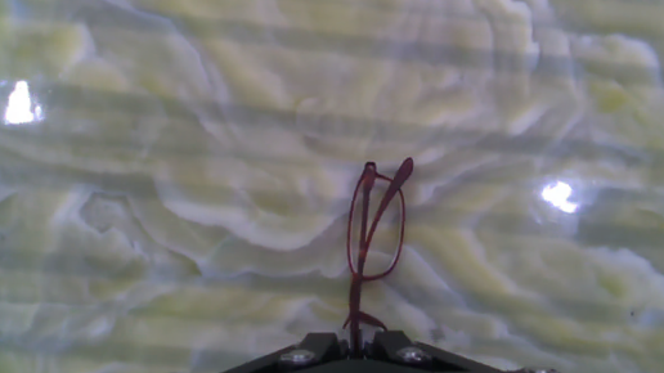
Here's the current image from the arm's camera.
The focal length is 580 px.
Prompt: What's the z-distance of the point at (376,36) from the camera (inches)?
Response: 11.1 inches.

Prompt: What distance separates the point at (647,8) from the camera (inches)?
Response: 11.0 inches.

Prompt: the depth at the point at (599,21) (inches)?
Response: 11.0 inches.

Prompt: Give me the depth of the point at (221,125). I need it in inches.
Response: 11.3 inches.

Prompt: In this picture, how far from the camera is the point at (170,360) (inches)?
Response: 11.5 inches.

Prompt: Find the depth of the point at (620,332). I need it in inches.
Response: 11.2 inches.

Prompt: Tell me the distance from the viewpoint to the point at (50,248). I need it in inches.
Response: 11.4 inches.

Prompt: Not the pixel distance, the real one: how far is the point at (376,36) from the point at (647,8) (inches)?
Response: 5.3 inches.

